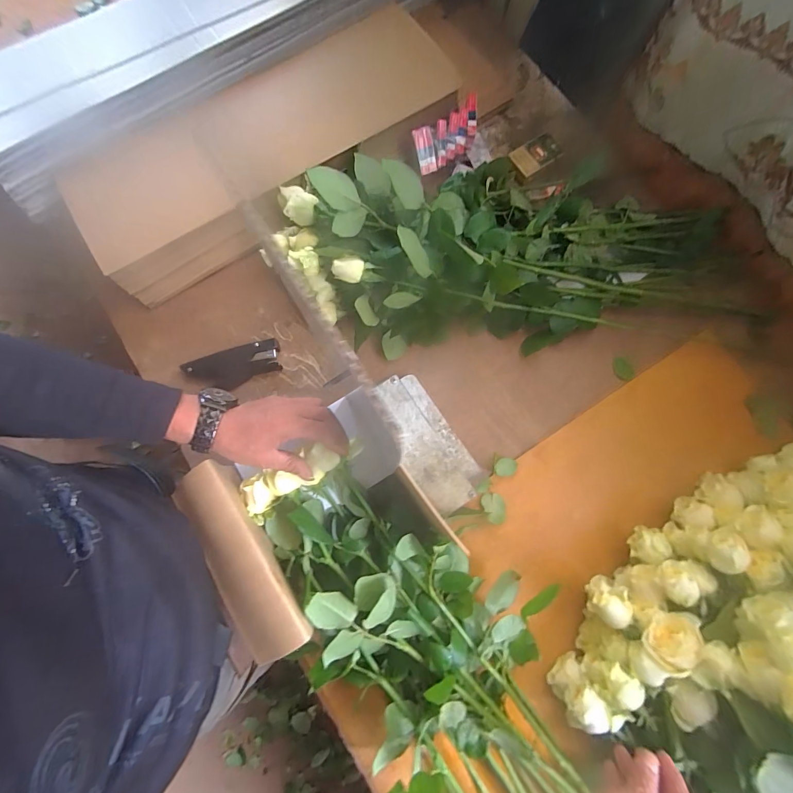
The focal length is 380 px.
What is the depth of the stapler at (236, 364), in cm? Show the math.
Edges: (187, 378), (280, 347)
Real span ≈ 15.7 cm
Span in pixels = sqrt((280 - 187)^2 + (378 - 347)^2) = 98 px
Distance from the camera = focal length * real span / span in pixels = 380 * 15.7 / 98 = 60.9 cm
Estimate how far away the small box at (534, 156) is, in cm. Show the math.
Edges: (515, 168), (555, 141)
Real span ≈ 8.6 cm
Span in pixels = sqrt((555 - 515)^2 + (168 - 141)^2) = 48 px
Distance from the camera = focal length * real span / span in pixels = 380 * 8.6 / 48 = 68.1 cm
